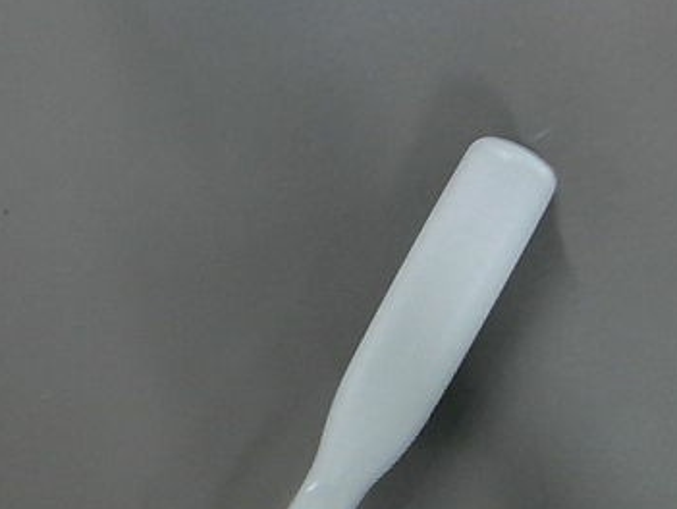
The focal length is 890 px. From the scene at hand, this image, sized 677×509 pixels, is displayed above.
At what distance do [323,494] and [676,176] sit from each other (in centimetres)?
20.5

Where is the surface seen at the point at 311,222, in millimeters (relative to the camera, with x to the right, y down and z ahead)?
(-13, -15, 422)

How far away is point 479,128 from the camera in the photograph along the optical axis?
0.407m

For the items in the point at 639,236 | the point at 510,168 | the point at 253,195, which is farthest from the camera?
the point at 253,195

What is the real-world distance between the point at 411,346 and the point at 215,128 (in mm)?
148

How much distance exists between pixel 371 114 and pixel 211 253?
10.2 centimetres

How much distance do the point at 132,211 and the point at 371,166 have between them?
12.0cm

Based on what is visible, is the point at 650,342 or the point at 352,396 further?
the point at 650,342

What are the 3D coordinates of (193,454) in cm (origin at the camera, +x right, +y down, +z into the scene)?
(-7.0, 9.6, 43.5)

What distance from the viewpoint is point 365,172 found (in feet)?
1.368

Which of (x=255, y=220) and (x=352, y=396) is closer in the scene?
(x=352, y=396)

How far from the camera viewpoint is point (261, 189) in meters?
0.426

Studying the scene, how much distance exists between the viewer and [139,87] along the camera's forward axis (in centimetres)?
43.5

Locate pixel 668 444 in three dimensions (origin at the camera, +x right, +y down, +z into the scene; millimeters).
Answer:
(145, 83, 398)

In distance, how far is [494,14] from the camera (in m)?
0.405

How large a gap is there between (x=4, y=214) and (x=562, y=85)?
0.918 feet

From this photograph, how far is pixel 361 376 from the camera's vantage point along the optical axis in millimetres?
368

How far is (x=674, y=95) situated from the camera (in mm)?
392

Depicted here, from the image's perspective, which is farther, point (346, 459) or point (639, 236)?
point (639, 236)

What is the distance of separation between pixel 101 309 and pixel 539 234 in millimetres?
214

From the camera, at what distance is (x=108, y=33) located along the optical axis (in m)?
0.437

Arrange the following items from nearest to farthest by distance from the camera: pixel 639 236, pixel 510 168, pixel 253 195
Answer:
1. pixel 510 168
2. pixel 639 236
3. pixel 253 195

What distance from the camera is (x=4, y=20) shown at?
17.58 inches
